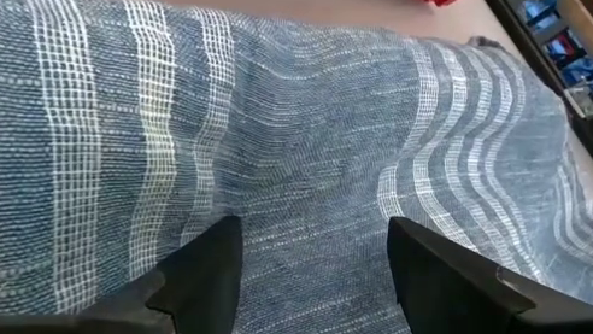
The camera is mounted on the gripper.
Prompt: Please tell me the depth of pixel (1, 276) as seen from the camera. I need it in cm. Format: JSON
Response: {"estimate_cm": 7.4}

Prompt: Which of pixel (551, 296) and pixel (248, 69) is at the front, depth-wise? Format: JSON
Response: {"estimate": "pixel (551, 296)"}

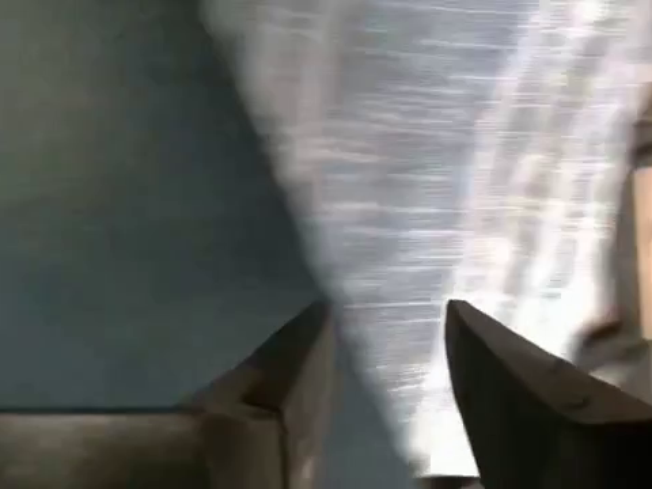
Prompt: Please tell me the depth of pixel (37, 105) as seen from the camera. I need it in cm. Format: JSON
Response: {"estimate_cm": 14.8}

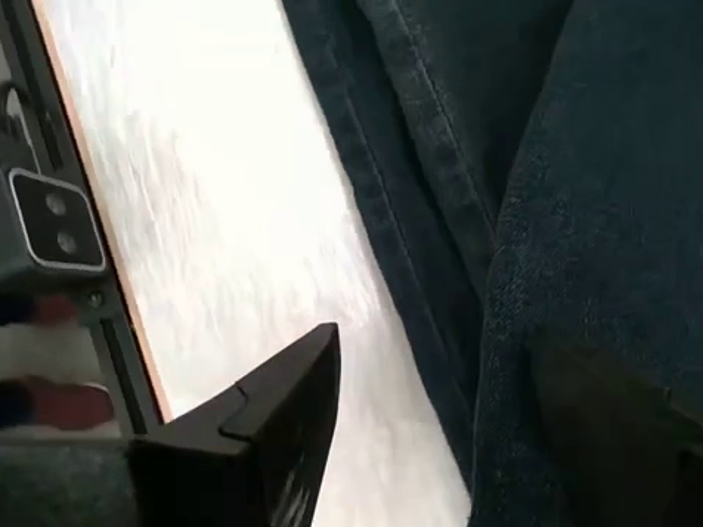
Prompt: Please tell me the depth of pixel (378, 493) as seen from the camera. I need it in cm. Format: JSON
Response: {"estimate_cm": 22.1}

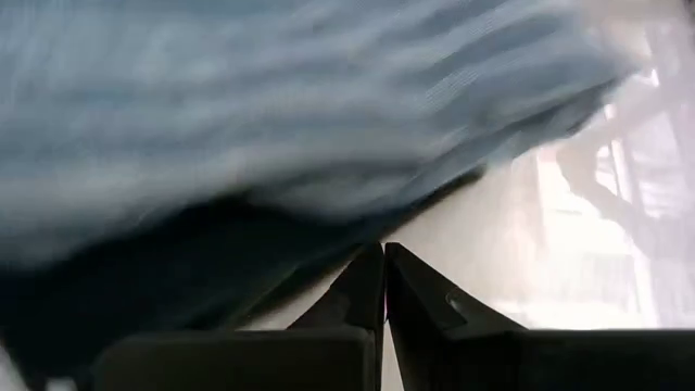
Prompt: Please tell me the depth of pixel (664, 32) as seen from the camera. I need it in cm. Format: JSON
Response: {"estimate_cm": 30.4}

